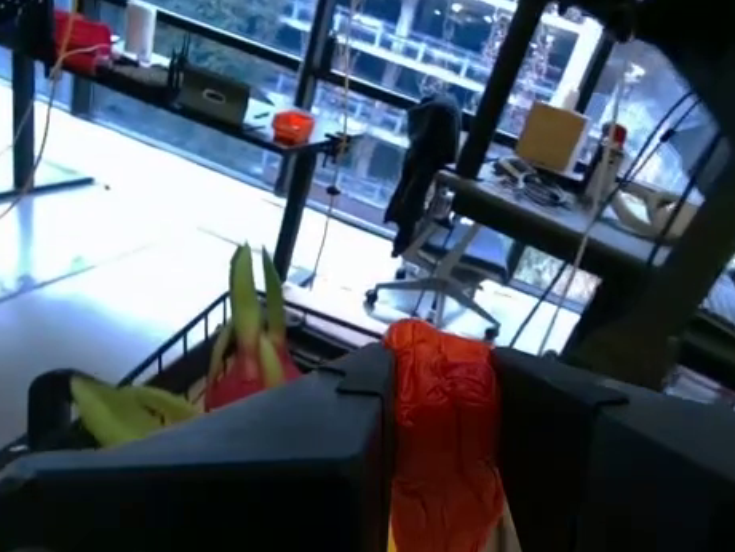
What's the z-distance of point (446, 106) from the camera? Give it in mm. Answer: about 2276 mm
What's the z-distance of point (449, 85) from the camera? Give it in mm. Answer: about 3052 mm
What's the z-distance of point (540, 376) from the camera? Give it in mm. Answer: about 77 mm
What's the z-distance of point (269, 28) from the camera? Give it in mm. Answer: about 3287 mm
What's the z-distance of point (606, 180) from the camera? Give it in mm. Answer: about 1068 mm
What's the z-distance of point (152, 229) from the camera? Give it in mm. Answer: about 2779 mm
